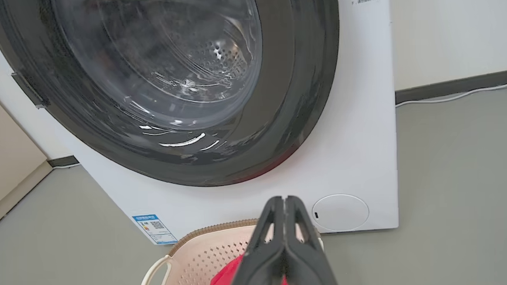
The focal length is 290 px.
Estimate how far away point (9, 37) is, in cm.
39.0
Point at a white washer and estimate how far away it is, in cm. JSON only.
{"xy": [229, 134], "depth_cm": 45.0}
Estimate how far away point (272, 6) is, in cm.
32.5
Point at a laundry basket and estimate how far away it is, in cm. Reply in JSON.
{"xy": [206, 250], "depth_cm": 56.7}
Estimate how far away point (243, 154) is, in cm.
45.9
